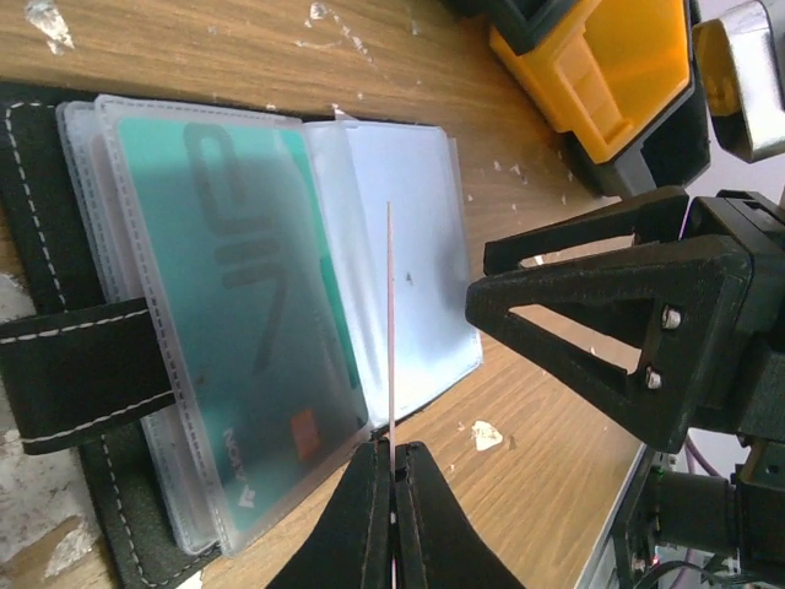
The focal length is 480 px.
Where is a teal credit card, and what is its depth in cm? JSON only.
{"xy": [233, 258], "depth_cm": 10.7}
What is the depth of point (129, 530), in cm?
9.7
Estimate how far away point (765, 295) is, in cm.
12.1
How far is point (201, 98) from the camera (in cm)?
12.0
